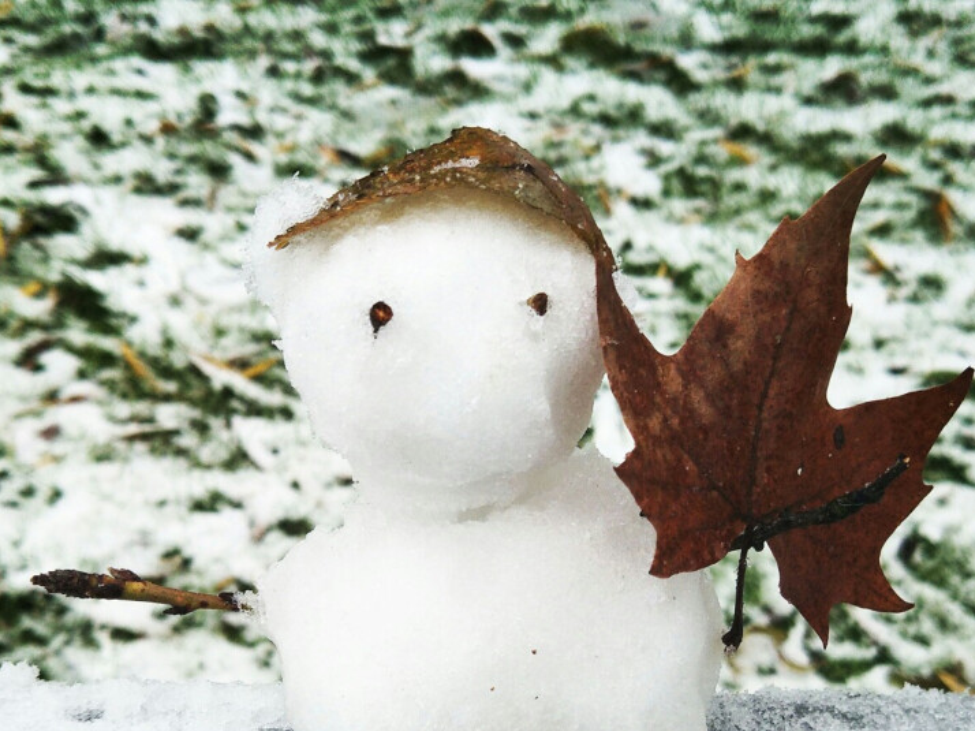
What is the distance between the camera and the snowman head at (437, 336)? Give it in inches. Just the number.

11.0

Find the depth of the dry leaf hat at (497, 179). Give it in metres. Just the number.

0.283

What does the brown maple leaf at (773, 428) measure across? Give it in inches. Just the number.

3.6

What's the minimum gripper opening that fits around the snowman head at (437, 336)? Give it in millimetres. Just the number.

68

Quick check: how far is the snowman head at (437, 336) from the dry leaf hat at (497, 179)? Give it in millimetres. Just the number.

36

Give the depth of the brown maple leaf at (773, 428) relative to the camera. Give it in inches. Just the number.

11.5

